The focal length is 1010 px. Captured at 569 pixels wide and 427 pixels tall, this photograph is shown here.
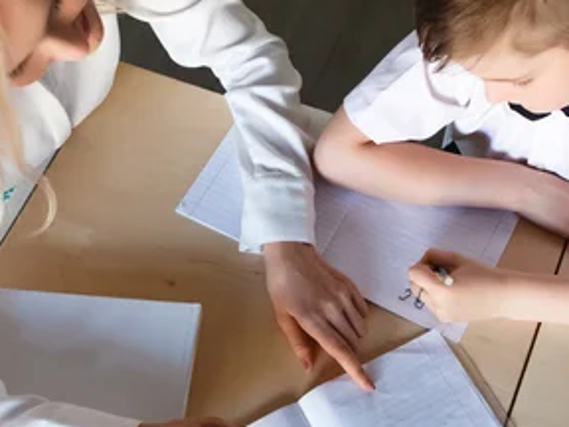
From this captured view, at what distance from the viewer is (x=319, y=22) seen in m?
2.21

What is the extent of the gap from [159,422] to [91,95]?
431 millimetres

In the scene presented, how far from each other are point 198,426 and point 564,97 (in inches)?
19.6

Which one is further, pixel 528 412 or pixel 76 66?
pixel 76 66

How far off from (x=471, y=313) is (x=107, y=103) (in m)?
0.51

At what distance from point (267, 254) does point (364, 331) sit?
0.13 metres

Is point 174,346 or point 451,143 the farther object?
point 451,143

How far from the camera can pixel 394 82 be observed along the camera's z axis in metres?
1.17

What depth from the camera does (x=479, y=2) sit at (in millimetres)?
928

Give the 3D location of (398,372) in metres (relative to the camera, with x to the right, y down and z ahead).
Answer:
(0.12, 0.16, 1.04)

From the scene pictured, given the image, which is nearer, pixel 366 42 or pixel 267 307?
pixel 267 307

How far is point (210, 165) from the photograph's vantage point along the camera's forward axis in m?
1.20

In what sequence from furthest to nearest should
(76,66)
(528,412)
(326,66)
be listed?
(326,66), (76,66), (528,412)

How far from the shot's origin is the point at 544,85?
1.01 m

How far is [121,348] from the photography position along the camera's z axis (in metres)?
1.05

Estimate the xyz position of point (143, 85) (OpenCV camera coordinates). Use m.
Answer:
(-0.18, -0.16, 1.26)

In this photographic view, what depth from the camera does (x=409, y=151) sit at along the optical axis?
3.91ft

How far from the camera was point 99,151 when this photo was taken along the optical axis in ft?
3.93

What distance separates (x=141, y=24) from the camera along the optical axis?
2.19 m

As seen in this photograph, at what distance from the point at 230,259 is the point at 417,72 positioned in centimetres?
30

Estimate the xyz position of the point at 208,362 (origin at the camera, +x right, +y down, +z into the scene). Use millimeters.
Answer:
(-79, 155, 1060)

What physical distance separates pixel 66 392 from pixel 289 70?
1.63 feet

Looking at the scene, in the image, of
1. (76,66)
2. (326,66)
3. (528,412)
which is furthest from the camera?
(326,66)
